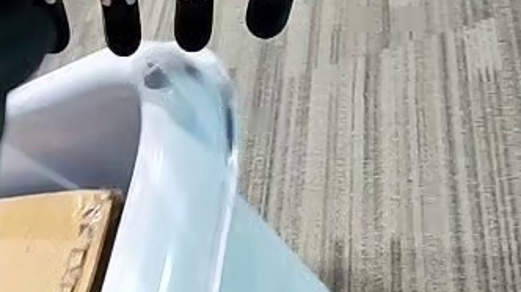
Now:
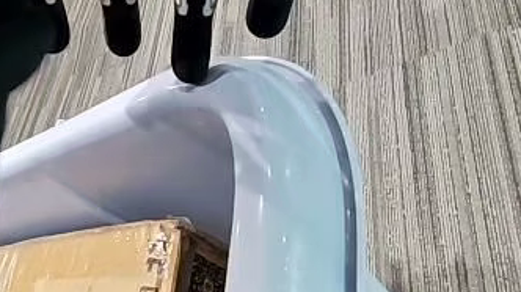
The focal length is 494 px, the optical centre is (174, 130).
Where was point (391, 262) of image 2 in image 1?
[335, 240]
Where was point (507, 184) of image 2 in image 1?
[445, 173]
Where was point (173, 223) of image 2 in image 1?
[105, 194]
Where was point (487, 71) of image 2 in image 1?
[440, 67]
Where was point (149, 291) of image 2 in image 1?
[79, 252]
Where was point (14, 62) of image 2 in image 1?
on the gripper
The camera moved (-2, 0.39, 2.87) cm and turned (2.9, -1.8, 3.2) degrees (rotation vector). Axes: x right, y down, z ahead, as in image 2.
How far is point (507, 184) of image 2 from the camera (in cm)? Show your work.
Match in image 1: (445, 173)
Lens distortion: small
Without the rotation = (445, 173) rotated by (-2.9, 1.8, -3.2) degrees = (470, 183)
Parallax in x = 470 − 507 = -37 px
Pixels from centre = 470 − 174 = 296 px
Depth = (focal length × move right − pixels from centre × move ahead) ÷ parallax = (494 × (-2) − 296 × 2.87) ÷ (-37) = (-988 − 849.52) ÷ (-37) = -1837.52 ÷ (-37) = 49.7 cm
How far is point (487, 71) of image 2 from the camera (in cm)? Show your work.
Match in image 1: (440, 67)
Lens distortion: small
Without the rotation = (440, 67) rotated by (-2.9, 1.8, -3.2) degrees = (455, 76)
Parallax in x = 455 − 487 = -32 px
Pixels from centre = 455 − 174 = 281 px
Depth = (focal length × move right − pixels from centre × move ahead) ÷ parallax = (494 × (-2) − 281 × 2.87) ÷ (-32) = (-988 − 806.47) ÷ (-32) = -1794.47 ÷ (-32) = 56.1 cm
